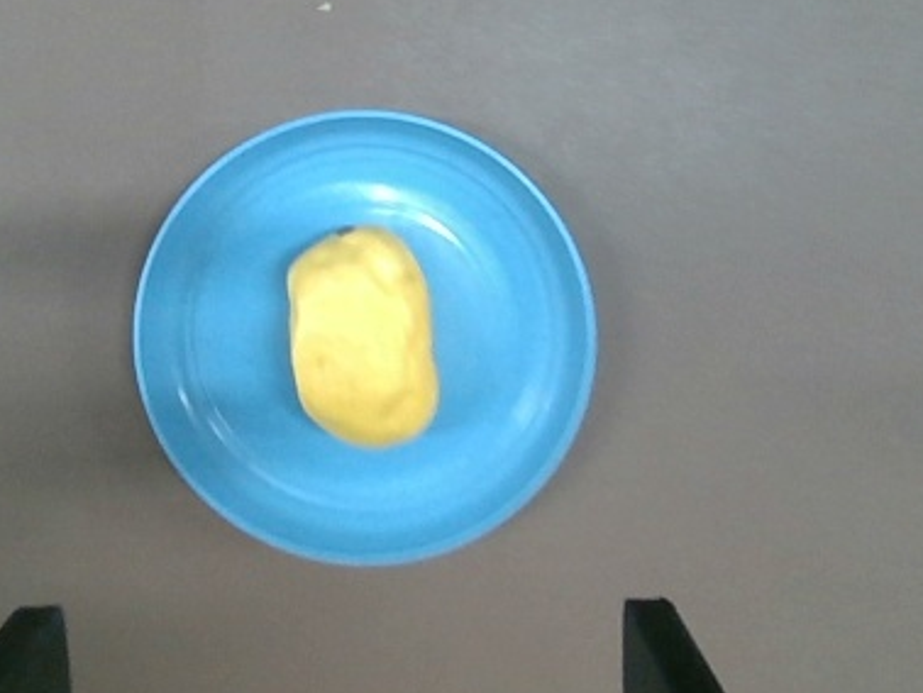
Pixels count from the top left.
Report the horizontal and vertical correction that brings the gripper in line with the light-blue plate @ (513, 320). Round it. Reply in plain English. Answer: Shift 2 inches right and 0 inches up.
how far do the fingers have to go forward to get to the light-blue plate
Round it. Reply in plain English. Answer: 10 inches from the fingertips.
